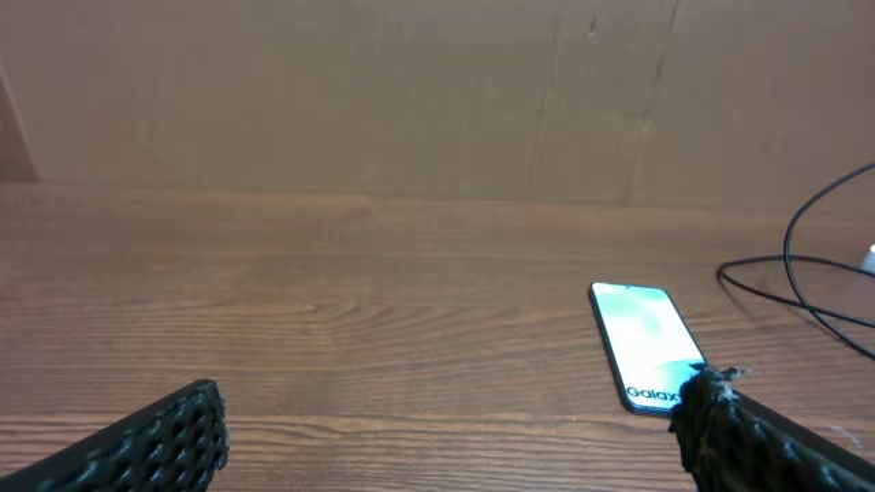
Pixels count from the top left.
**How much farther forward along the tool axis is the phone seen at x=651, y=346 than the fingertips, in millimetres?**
221

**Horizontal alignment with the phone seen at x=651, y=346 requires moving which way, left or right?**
right

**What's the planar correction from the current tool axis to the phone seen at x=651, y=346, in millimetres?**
right: 176 and down: 162

